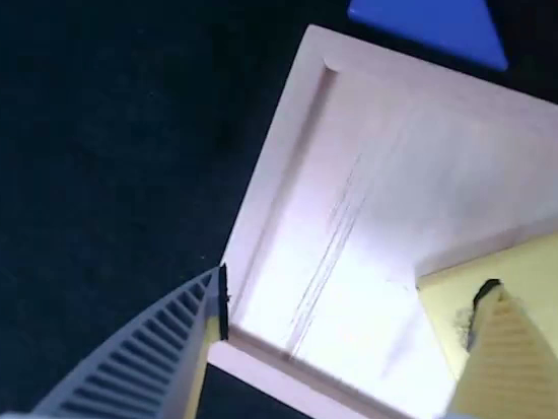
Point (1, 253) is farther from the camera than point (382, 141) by 0.047 metres.
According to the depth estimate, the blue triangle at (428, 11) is 0.133 metres from the camera.
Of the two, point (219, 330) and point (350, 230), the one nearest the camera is point (219, 330).
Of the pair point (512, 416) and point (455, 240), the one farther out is point (455, 240).
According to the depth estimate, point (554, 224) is 0.137 metres from the camera.
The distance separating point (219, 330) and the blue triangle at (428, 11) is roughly 0.104 metres.
